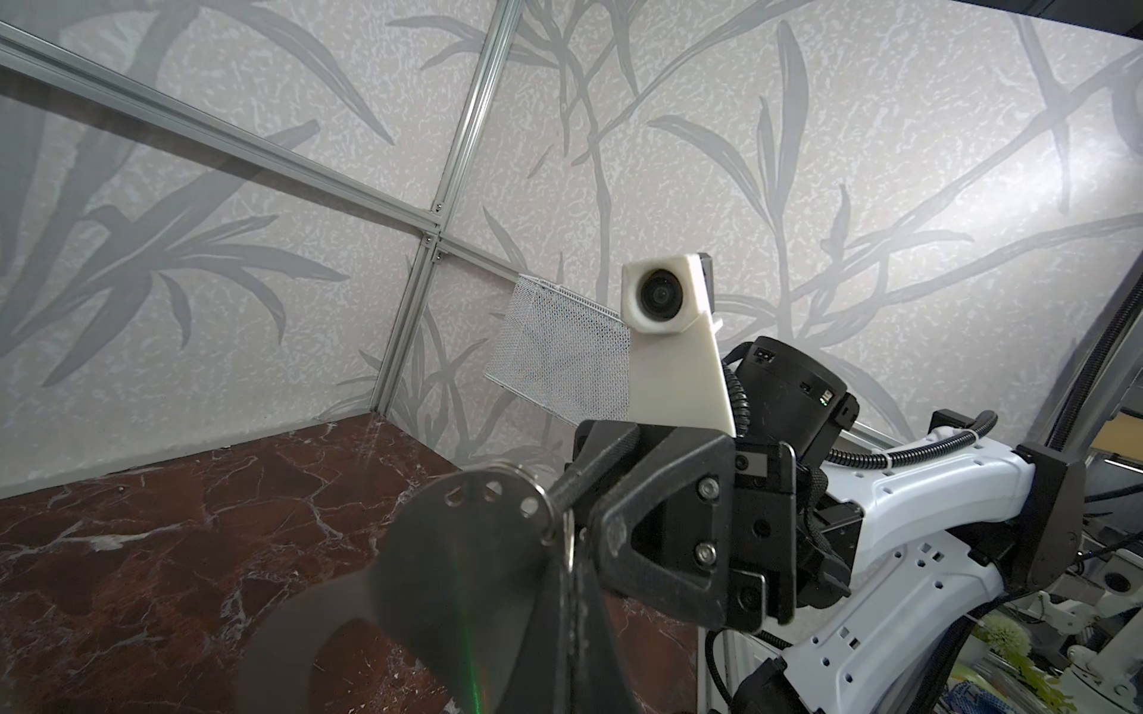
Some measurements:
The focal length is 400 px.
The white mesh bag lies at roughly 733 mm from the camera.
